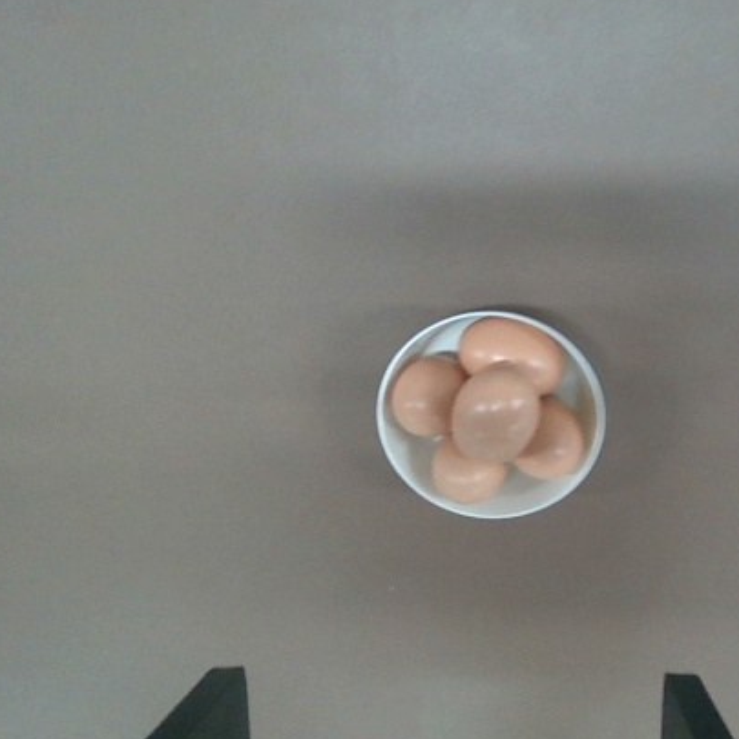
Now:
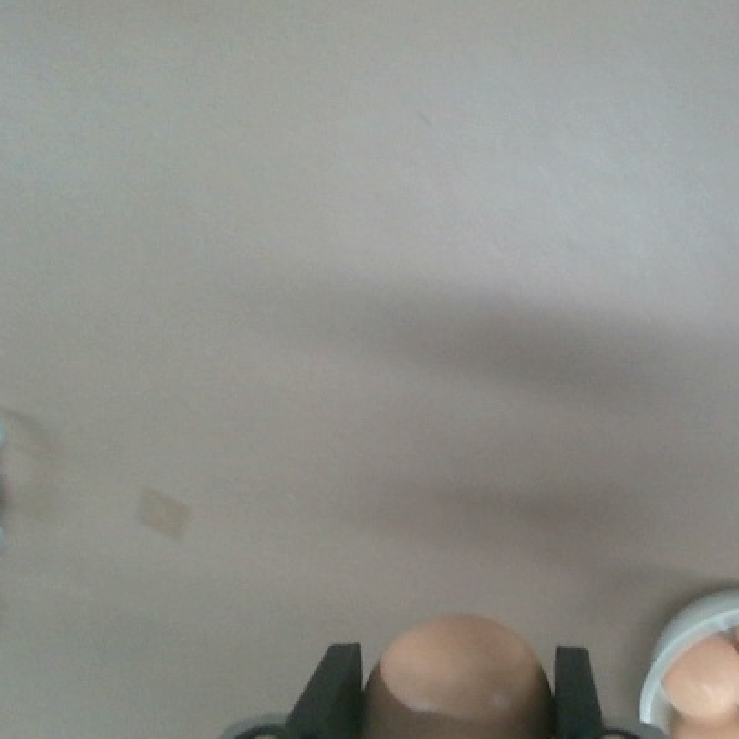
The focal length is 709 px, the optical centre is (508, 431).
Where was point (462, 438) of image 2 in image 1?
[181, 229]
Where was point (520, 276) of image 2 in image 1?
[177, 47]
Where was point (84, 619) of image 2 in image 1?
out of view
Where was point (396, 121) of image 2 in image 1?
out of view
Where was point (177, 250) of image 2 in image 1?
out of view
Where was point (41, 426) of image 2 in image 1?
out of view
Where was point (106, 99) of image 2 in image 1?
out of view
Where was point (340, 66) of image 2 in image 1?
out of view
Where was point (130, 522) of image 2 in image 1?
out of view
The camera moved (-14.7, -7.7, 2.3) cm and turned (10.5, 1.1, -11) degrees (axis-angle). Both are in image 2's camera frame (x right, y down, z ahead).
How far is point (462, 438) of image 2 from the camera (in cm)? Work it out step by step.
Match in image 1: (181, 229)
Lens distortion: small
Without the rotation = (181, 229) rotated by (-10.5, -1.1, 11) degrees = (209, 305)
Shift in x = 209 - 462 = -253 px
Pixels from centre = 209 - 508 = -299 px
Depth = (focal length * move right - pixels from centre * move ahead) / shift = (709 * (-14.7) - (-299) * 2.3) / (-253) = (-10422.3 - (-687.7)) / (-253) = -9734.6 / (-253) = 38.5 cm
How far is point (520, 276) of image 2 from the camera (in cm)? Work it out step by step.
Match in image 1: (177, 47)
Lens distortion: small
Without the rotation = (177, 47) rotated by (-10.5, -1.1, 11) degrees = (250, 147)
Shift in x = 250 - 520 = -270 px
Pixels from centre = 250 - 508 = -258 px
Depth = (focal length * move right - pixels from centre * move ahead) / shift = (709 * (-14.7) - (-258) * 2.3) / (-270) = (-10422.3 - (-593.4)) / (-270) = -9828.9 / (-270) = 36.4 cm
